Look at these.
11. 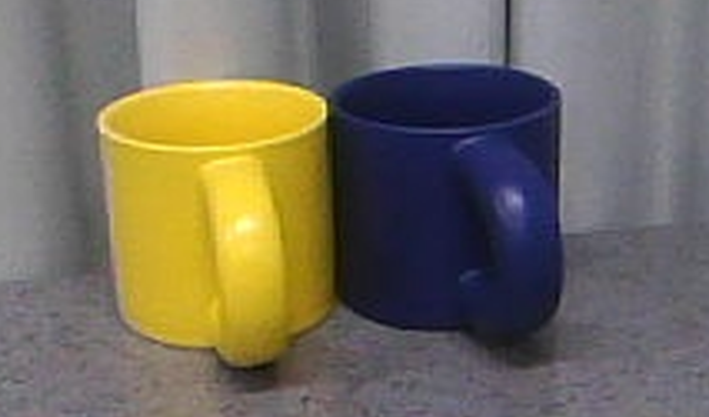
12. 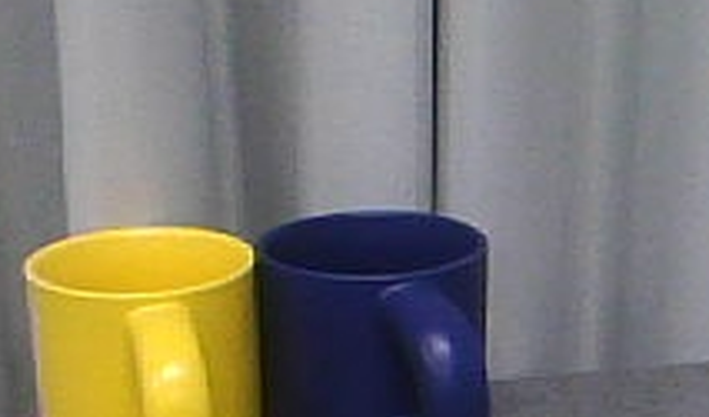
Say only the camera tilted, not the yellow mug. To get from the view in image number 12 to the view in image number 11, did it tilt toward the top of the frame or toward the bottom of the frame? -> toward the bottom of the frame
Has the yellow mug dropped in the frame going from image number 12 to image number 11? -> no
